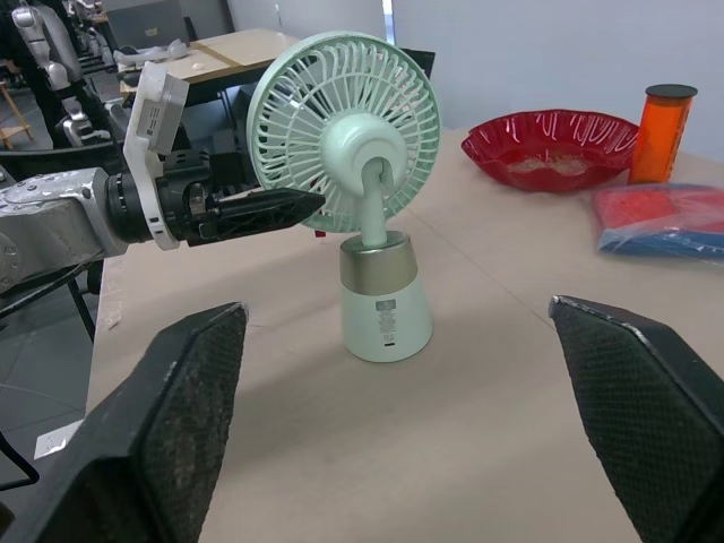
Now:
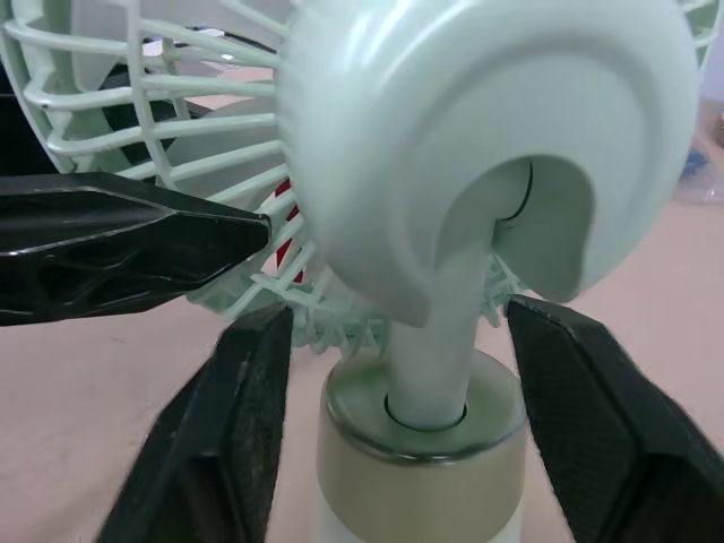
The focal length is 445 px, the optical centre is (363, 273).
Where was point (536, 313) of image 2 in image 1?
on the gripper
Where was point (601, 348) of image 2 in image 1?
on the gripper
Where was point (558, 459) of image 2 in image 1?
on the gripper
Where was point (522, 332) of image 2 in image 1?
on the gripper
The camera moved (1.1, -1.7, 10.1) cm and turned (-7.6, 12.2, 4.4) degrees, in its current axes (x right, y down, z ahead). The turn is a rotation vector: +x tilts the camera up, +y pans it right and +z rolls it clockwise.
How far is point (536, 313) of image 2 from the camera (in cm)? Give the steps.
Same point in image 1: it moves with the camera, so can't triangulate
Depth by eye: about 8.6 cm
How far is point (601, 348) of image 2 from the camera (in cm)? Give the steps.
Same point in image 1: it moves with the camera, so can't triangulate
Depth by eye: about 7.0 cm
